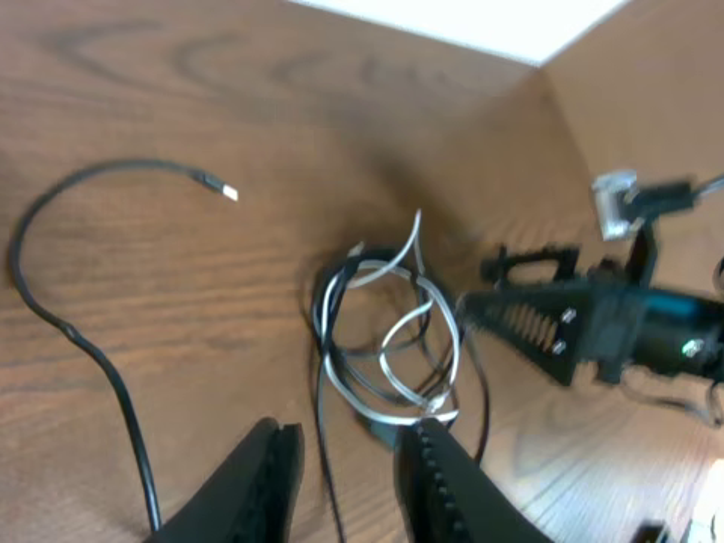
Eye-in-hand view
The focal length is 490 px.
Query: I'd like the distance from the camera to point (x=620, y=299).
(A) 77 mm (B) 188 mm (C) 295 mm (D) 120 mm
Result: (C) 295 mm
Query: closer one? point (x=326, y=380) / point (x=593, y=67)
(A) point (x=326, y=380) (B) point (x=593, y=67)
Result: (A) point (x=326, y=380)
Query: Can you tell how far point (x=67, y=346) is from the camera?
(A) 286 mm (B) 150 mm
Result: (A) 286 mm
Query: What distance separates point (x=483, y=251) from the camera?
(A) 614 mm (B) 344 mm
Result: (A) 614 mm
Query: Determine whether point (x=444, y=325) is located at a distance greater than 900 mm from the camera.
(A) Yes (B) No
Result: (B) No
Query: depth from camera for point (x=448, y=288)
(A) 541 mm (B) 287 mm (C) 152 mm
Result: (A) 541 mm
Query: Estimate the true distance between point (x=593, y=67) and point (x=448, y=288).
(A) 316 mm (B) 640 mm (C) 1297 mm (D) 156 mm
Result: (B) 640 mm
